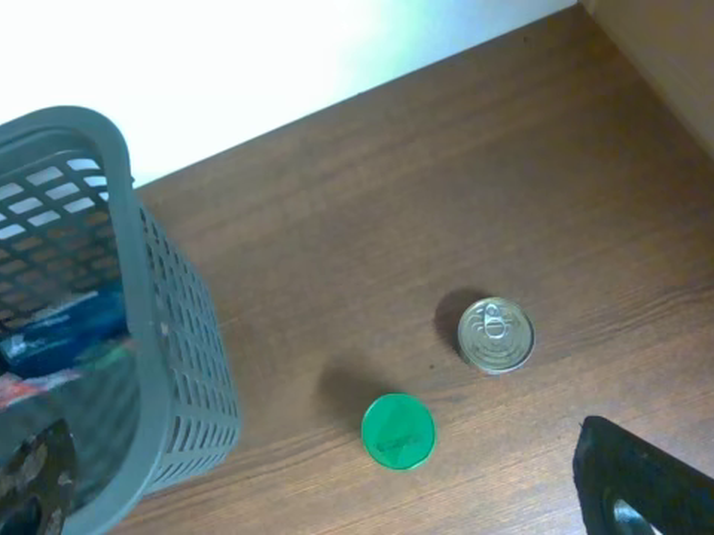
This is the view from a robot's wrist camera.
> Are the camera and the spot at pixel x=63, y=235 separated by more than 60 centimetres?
No.
